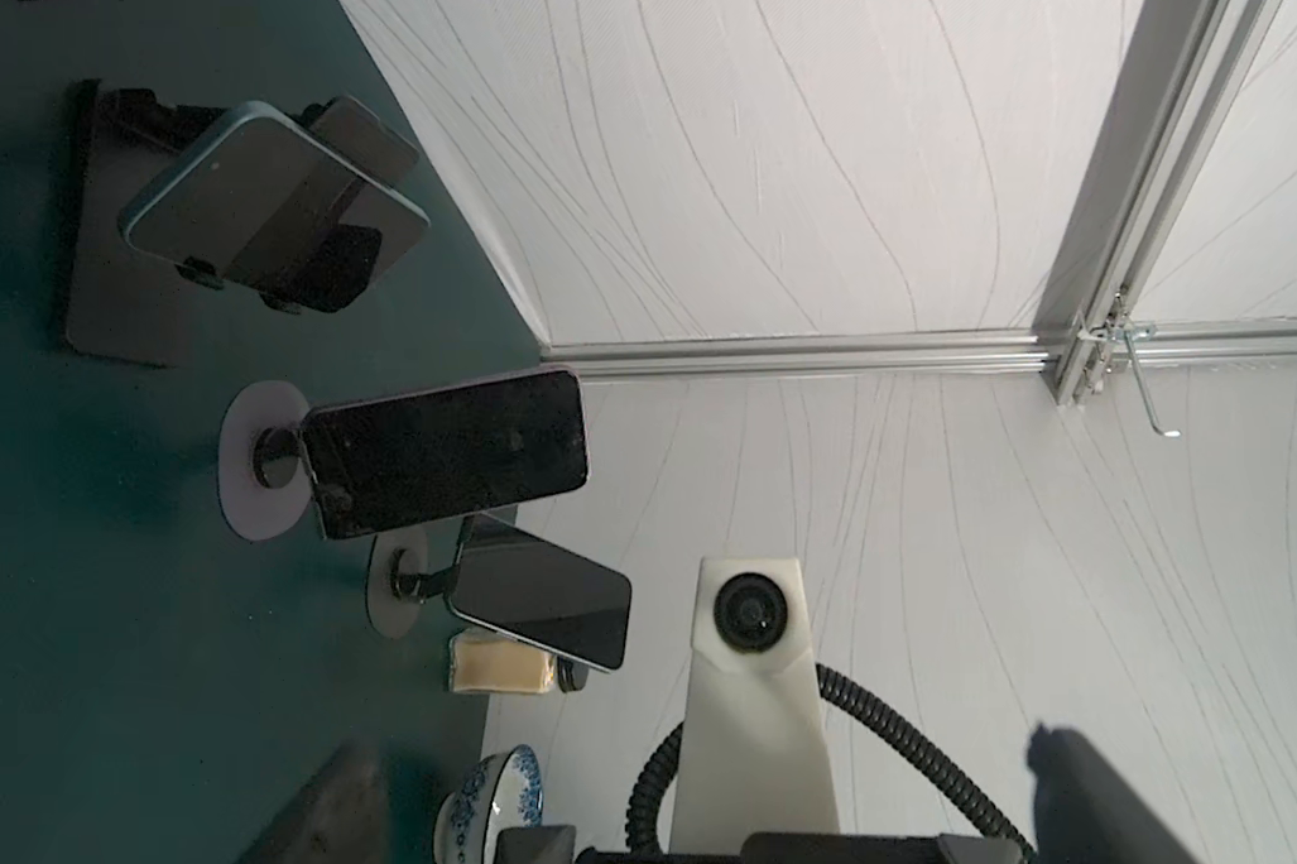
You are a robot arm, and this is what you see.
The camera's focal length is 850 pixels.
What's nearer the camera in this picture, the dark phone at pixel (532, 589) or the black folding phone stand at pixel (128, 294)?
The black folding phone stand
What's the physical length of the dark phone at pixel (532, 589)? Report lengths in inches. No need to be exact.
Approximately 6 in
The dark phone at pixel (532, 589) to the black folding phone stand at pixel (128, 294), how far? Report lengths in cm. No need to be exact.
Approximately 33 cm
